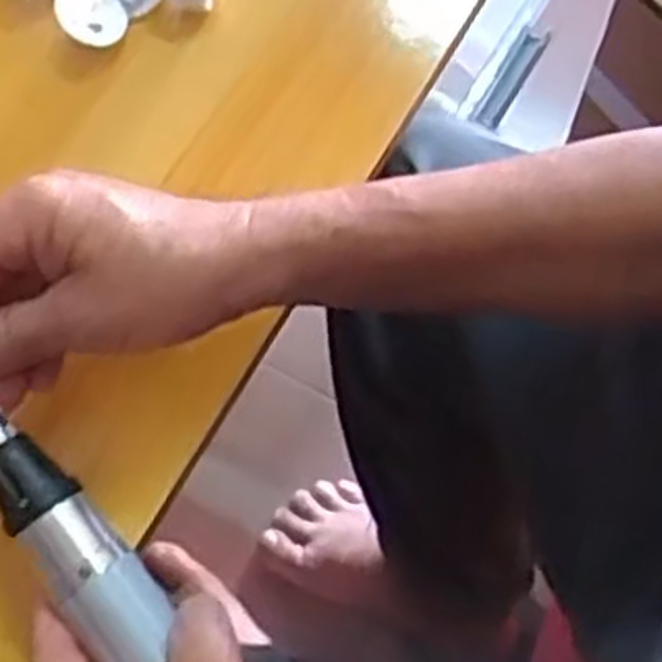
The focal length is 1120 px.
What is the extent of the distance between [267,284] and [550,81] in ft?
2.147

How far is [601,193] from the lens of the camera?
1.378ft

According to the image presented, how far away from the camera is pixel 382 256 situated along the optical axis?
1.402 feet

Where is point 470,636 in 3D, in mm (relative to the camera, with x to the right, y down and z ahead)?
(111, 240, 893)

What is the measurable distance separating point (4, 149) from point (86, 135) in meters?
0.037

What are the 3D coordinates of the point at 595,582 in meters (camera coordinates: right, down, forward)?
(0.140, 0.133, 0.593)

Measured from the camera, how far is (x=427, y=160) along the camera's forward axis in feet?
1.810

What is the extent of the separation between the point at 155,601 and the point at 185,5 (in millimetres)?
273

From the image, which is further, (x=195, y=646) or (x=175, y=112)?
(x=175, y=112)

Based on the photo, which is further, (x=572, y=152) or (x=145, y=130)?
(x=145, y=130)

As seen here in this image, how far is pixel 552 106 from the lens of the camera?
100.8cm

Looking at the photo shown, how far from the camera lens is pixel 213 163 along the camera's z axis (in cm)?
55.5

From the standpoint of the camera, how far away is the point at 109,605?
1.384ft

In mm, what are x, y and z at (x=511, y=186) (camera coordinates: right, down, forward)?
(70, -56, 427)

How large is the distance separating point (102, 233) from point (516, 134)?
2.214 ft

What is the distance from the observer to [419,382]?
612 millimetres

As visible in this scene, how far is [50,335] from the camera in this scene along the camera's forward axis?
42.5 centimetres

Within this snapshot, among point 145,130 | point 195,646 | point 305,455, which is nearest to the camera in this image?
point 195,646

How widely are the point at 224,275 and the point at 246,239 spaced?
0.051 ft

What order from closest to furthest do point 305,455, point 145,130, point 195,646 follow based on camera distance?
point 195,646, point 145,130, point 305,455

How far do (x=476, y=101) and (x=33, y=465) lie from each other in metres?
0.492

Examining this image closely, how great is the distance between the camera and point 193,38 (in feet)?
1.787
